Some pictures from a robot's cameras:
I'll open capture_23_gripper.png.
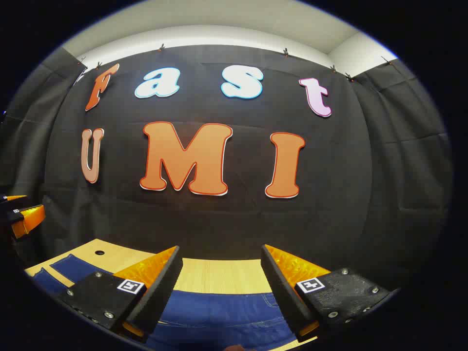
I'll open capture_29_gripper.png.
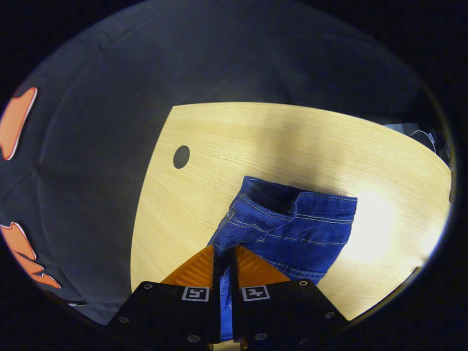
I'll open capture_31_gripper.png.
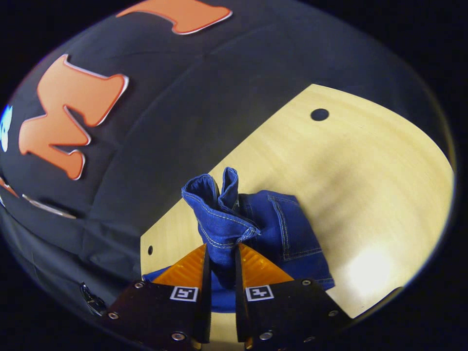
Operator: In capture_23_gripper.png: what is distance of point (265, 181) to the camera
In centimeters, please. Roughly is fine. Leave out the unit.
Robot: 64
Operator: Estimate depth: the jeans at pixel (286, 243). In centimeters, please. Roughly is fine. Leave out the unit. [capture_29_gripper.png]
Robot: 15
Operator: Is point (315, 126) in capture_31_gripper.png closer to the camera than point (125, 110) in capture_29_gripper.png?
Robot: no
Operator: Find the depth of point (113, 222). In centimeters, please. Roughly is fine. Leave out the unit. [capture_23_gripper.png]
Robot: 55
